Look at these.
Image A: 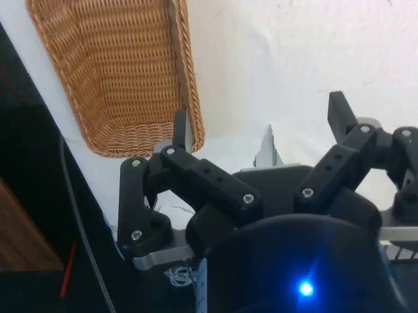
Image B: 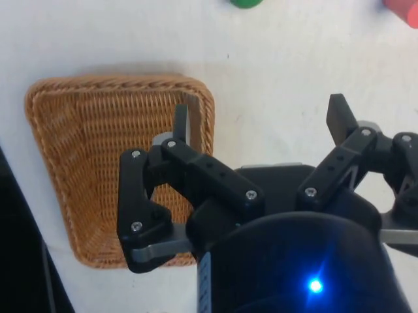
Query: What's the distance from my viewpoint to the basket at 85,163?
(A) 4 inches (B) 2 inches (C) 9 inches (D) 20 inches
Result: D
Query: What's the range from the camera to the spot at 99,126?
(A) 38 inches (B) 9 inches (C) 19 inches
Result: C
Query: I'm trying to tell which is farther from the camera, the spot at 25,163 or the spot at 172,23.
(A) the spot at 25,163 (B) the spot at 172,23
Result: A
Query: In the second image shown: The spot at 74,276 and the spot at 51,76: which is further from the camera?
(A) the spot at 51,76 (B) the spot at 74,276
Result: B
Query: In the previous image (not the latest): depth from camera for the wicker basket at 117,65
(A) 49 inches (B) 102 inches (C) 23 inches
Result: C
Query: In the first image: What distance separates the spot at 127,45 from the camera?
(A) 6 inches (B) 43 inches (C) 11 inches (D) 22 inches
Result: D
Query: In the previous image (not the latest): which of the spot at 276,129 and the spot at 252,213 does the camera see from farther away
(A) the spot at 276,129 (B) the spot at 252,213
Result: A
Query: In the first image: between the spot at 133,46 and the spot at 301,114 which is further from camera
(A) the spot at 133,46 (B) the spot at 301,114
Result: B
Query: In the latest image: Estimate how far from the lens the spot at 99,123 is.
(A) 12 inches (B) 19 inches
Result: B
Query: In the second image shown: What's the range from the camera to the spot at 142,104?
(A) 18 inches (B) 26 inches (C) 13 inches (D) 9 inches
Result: A
